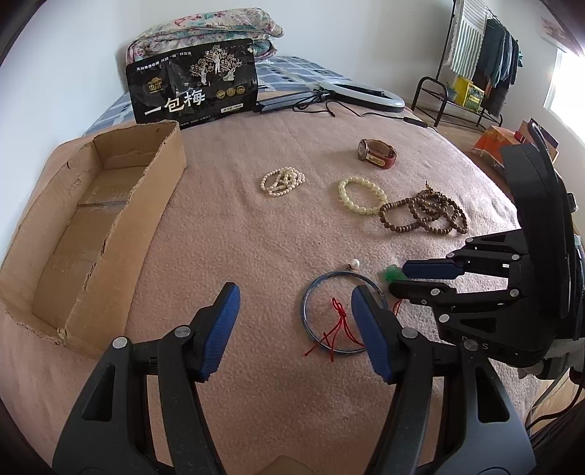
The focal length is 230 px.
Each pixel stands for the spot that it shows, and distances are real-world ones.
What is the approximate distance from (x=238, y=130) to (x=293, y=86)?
378mm

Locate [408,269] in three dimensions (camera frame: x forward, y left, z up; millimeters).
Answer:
(182, -103, -35)

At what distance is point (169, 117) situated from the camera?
1.004 ft

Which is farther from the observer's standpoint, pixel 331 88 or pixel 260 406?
pixel 331 88

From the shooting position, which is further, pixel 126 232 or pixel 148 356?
pixel 126 232

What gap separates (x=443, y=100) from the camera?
1262 mm

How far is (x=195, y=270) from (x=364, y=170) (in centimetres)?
23.6

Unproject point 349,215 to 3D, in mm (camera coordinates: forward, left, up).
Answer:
(225, -57, 15)

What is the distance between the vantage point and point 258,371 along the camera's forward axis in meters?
0.13

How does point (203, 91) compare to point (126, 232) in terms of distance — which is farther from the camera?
point (203, 91)

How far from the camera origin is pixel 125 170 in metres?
0.25

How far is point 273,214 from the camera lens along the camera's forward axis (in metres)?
0.22

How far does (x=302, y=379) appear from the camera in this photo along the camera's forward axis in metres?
0.13

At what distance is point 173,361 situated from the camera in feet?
0.18

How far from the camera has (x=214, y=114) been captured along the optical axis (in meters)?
0.35

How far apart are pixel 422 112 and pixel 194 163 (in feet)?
6.88

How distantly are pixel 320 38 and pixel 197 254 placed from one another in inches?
68.11

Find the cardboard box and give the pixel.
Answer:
(91, 234)
